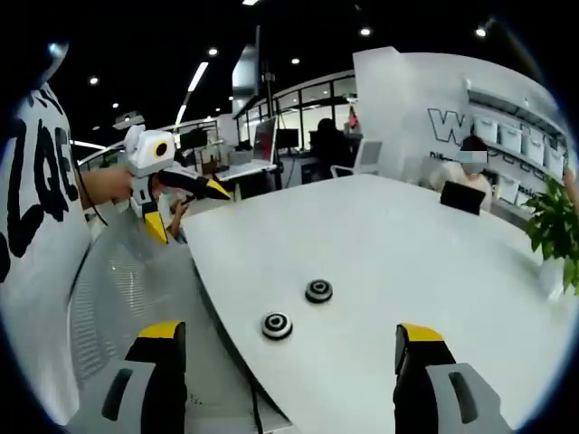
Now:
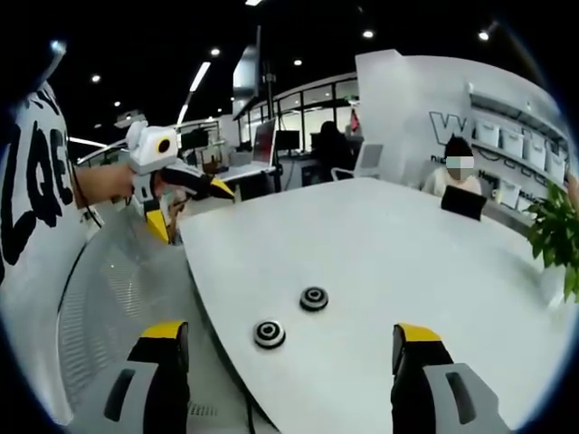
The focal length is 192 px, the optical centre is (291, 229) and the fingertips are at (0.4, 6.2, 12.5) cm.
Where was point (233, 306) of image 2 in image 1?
[239, 301]
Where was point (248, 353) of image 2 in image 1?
[256, 345]
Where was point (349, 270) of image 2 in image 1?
[351, 265]
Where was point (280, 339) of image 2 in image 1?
[287, 330]
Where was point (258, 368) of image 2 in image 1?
[266, 359]
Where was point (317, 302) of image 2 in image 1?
[322, 294]
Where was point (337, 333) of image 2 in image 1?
[342, 324]
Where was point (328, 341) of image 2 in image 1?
[334, 332]
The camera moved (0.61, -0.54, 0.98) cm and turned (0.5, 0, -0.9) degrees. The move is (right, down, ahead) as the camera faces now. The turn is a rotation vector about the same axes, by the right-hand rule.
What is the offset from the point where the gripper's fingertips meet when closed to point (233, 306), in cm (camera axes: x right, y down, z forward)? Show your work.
Same point in image 1: (239, 301)
Lens distortion: small
With the camera's turn undone = (239, 301) rotated by (-0.5, 0, 0.9) degrees = (238, 302)
Disparity in x = 238 - 233 = 5 px, too small to triangulate
Depth by eye ≈ 28.5 cm
Right of the camera ≈ -9.4 cm
Down from the camera ≈ 12.6 cm
From the fingertips = (right, down, depth) - fingertips = (-9.4, 12.6, 28.5) - (0.4, 6.2, 12.5) = (-9.8, 6.4, 16.0) cm
Between the fingers? no
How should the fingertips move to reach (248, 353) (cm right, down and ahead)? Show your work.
Same point in image 1: (256, 345)
Lens distortion: too large to triangulate
Depth by eye ≈ 20.8 cm
Right of the camera ≈ -5.6 cm
Down from the camera ≈ 16.2 cm
From the fingertips = (right, down, depth) - fingertips = (-5.6, 16.2, 20.8) - (0.4, 6.2, 12.5) = (-6.0, 10.0, 8.3) cm
Between the fingers? no
